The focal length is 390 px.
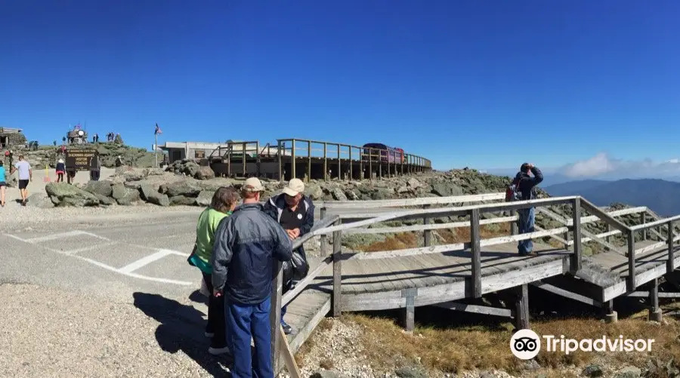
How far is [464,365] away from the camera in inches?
211

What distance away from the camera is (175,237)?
413 inches

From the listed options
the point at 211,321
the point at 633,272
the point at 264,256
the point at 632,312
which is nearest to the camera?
the point at 264,256

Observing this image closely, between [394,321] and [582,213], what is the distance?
2652 cm

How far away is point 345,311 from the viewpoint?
5711mm

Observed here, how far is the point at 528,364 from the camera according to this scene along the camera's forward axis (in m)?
5.82

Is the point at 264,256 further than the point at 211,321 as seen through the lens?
No

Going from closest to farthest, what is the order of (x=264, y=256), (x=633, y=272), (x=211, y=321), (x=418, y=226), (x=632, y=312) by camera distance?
(x=264, y=256)
(x=211, y=321)
(x=418, y=226)
(x=633, y=272)
(x=632, y=312)

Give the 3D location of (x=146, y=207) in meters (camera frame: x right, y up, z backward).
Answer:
(-7.45, -0.73, -15.17)

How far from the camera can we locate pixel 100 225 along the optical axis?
38.1 feet

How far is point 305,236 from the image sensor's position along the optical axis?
4.18 metres

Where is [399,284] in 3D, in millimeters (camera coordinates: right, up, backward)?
(899, -1454, -5961)

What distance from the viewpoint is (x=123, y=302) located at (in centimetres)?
551

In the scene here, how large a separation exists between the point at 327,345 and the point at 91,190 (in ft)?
46.0

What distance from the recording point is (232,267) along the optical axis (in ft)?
11.3

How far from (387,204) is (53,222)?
10099mm

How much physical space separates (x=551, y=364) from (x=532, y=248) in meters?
2.60

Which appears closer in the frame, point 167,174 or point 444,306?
point 444,306

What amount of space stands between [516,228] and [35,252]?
33.5ft

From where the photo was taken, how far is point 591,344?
6.80 m

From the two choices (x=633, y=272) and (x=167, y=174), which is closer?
(x=633, y=272)

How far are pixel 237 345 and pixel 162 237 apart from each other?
7.83 meters

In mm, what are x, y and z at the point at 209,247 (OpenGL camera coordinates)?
(-1332, -602, -4020)
